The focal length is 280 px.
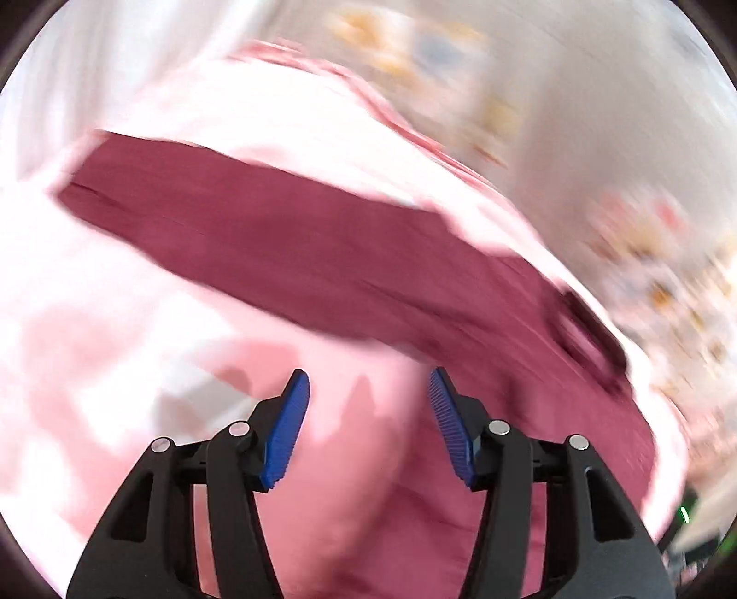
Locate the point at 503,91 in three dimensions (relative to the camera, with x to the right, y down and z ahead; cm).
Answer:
(21.1, -32.2, 31.7)

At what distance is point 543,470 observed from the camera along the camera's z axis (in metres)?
0.061

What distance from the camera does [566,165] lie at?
1.103ft

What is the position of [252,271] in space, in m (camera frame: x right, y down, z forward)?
(-0.079, -0.019, 0.181)

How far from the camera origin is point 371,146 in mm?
340

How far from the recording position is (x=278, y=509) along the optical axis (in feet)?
0.329

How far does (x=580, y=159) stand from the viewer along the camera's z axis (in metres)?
0.313

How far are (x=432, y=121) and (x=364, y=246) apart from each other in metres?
0.345

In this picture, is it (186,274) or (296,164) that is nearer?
(186,274)

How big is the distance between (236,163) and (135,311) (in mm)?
167

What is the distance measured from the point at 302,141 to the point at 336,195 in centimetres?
9.2

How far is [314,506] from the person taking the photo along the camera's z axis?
10.9 cm

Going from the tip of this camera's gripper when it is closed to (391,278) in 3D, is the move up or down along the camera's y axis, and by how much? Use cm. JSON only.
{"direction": "up", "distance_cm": 5.0}

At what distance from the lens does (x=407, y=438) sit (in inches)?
6.10

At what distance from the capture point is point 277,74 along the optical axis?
0.301 metres

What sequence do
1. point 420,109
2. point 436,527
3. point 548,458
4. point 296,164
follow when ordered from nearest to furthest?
point 548,458, point 436,527, point 296,164, point 420,109

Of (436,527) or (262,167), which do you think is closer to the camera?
(436,527)

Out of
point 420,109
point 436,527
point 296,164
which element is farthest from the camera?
point 420,109

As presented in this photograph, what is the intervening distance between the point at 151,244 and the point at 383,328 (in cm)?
17.8

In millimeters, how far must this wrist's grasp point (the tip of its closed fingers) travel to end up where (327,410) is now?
38

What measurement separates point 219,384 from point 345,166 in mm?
273

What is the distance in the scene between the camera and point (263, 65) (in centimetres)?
30.3

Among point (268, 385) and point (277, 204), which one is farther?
point (277, 204)

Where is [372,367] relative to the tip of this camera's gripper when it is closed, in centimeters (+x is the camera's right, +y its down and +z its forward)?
(0.3, 0.9, 4.7)

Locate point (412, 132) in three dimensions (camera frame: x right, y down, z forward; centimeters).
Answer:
(7.5, -28.6, 42.3)

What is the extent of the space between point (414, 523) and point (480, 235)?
1.178ft

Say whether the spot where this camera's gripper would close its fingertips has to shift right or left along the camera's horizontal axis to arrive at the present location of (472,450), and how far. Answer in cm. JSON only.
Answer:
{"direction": "right", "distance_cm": 3.0}
